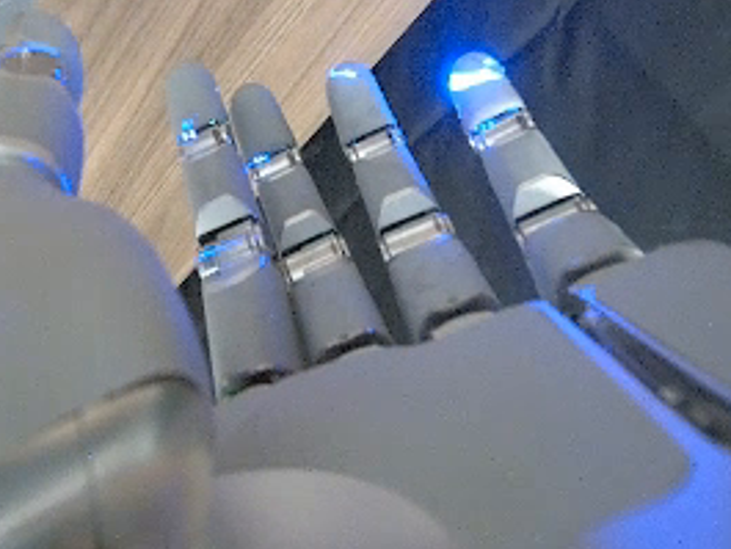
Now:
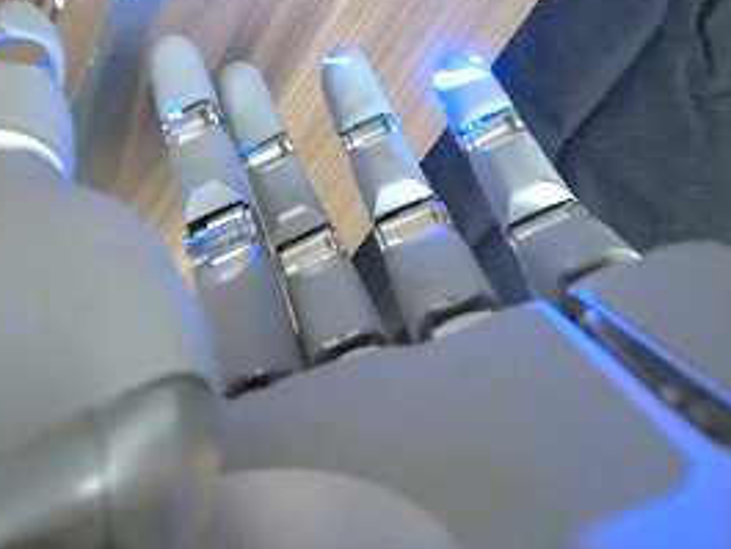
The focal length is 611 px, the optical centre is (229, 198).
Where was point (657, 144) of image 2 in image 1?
[664, 8]
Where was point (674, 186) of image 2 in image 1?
[667, 52]
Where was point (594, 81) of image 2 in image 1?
out of view
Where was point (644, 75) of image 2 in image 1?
out of view
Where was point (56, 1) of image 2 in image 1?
out of view
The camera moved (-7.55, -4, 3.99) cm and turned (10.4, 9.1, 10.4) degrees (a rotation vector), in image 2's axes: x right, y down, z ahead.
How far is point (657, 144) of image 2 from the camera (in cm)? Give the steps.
In image 1: (664, 8)
Lens distortion: small, but non-square pixels can throw off triangulation
Estimated depth ≈ 34.9 cm
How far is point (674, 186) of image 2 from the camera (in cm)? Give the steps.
In image 1: (667, 52)
Lens distortion: small, but non-square pixels can throw off triangulation
Estimated depth ≈ 34.2 cm
